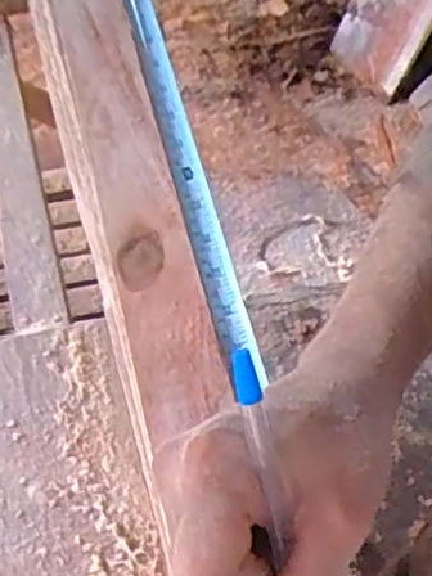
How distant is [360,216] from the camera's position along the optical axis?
169.3 cm

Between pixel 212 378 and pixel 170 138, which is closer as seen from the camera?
pixel 212 378

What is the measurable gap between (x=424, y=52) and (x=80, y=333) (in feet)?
5.069

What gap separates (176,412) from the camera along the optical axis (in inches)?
13.72

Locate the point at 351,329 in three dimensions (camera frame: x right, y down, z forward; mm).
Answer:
(57, 18, 309)

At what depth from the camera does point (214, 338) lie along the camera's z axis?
0.379 meters

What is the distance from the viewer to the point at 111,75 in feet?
1.654

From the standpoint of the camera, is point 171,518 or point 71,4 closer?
point 171,518

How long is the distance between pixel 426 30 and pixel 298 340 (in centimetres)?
81.9

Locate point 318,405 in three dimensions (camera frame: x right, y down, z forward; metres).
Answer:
(0.038, 0.043, 0.267)

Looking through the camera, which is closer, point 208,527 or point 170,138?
point 208,527

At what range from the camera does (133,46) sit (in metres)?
0.528

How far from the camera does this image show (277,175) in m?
1.785

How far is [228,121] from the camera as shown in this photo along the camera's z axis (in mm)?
1889

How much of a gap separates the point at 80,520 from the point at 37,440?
68mm

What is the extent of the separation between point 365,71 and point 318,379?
1.755m

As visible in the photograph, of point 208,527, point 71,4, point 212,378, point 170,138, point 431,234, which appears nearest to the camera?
point 208,527

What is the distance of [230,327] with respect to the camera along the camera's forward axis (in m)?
0.383

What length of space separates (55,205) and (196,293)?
0.770 metres

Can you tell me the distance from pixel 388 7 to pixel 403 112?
0.228m

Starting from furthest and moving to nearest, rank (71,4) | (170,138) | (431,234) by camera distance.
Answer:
(71,4), (170,138), (431,234)

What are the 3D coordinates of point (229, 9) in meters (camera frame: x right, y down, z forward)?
(0.040, -0.705, 2.107)

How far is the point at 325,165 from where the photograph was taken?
5.935ft
